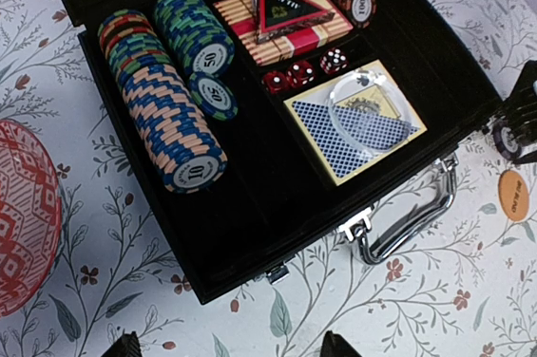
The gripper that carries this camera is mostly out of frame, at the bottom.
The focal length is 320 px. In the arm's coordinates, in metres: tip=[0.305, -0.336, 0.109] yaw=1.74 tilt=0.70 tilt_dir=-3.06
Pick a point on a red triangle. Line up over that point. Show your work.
Red triangle: pixel (310, 10)
Spot straight below the gripper: (220, 311)
Gap right in the picture ≈ 0.065 m
Gap up in the picture ≈ 0.207 m
Picture right, in the arm's axes = (cos(yaw), sin(yaw)) = (cos(1.74), sin(1.74)) = (-0.168, 0.986)
Picture up, in the arm's axes = (-sin(yaw), cos(yaw)) = (-0.986, -0.168)
Move = gap right · picture right + gap up · picture up = 0.065 · (-0.168, 0.986) + 0.207 · (-0.986, -0.168) = (-0.215, 0.029) m
New position = tip + move = (0.305, -0.336) + (-0.215, 0.029) = (0.090, -0.307) m
Distance to move = √((-0.215)² + 0.029²) = 0.217 m
Already lined up (within 0.02 m)? 0.217 ≥ 0.02, so no
